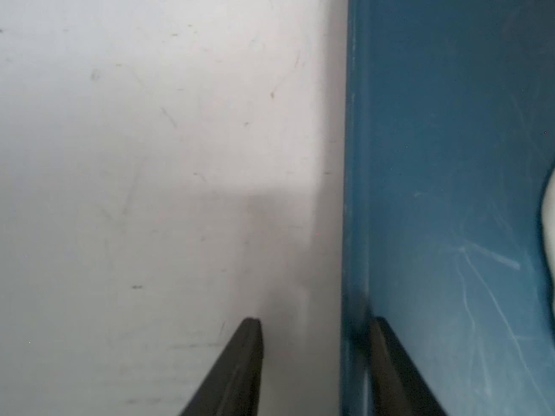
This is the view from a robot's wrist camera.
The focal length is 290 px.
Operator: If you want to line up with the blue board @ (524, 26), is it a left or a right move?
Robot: Right
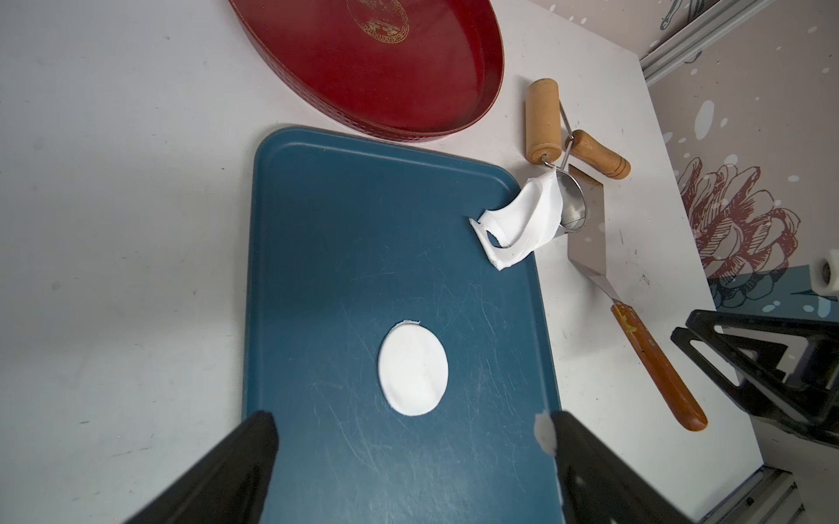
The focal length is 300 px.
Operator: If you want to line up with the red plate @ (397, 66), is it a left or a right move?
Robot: Left
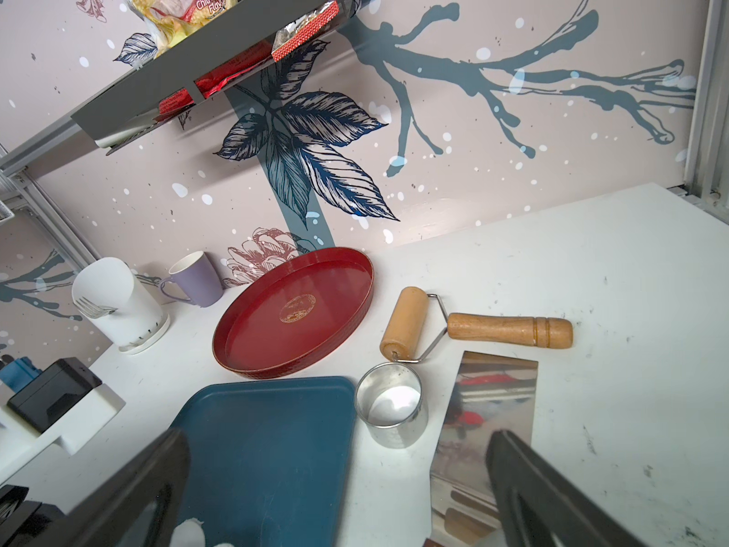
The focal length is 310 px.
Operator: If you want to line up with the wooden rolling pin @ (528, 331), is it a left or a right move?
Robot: Right
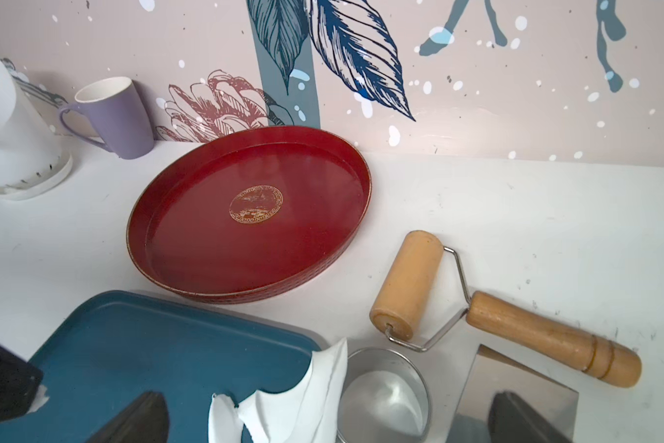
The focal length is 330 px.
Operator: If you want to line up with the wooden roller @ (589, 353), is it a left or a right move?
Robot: Right
